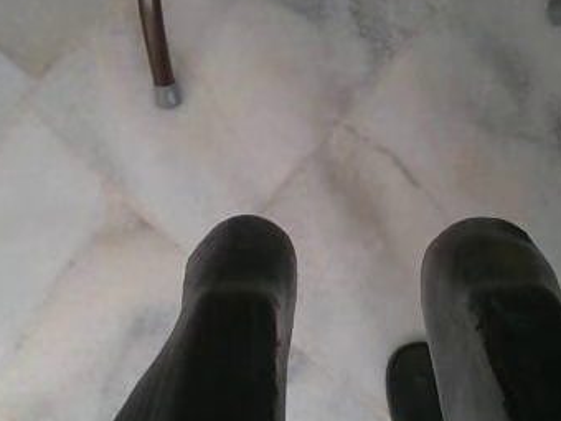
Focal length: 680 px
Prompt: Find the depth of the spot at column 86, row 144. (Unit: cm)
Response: I'd say 68 cm.

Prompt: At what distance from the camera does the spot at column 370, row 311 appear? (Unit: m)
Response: About 0.63 m from the camera.

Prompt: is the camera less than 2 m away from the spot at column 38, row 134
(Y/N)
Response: Y

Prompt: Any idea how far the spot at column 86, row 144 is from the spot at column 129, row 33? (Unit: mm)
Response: They're about 119 mm apart.

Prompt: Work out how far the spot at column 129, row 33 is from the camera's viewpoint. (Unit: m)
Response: Approximately 0.68 m.

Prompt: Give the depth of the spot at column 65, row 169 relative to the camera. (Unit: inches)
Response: Looks like 27 in.

